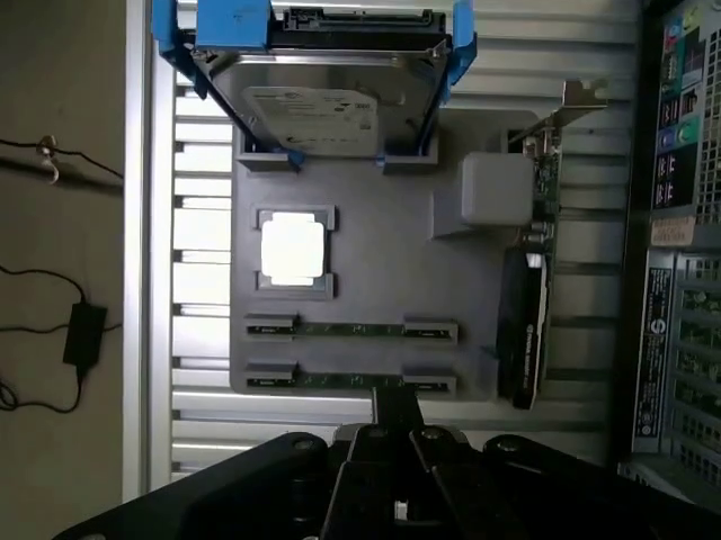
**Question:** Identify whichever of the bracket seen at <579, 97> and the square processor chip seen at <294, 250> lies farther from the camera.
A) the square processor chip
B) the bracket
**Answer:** A

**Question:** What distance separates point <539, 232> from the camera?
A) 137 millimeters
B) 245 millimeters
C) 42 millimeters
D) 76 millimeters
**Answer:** B

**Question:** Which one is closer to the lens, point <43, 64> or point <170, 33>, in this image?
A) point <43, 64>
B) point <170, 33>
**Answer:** B

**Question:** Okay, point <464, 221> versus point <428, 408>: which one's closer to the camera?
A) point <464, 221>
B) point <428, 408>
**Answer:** A

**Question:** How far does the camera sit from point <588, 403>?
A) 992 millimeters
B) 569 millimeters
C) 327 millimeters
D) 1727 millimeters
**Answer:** C

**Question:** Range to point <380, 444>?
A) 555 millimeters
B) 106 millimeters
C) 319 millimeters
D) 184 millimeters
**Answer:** B

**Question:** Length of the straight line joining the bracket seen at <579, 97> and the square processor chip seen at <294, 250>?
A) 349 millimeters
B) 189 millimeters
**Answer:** B

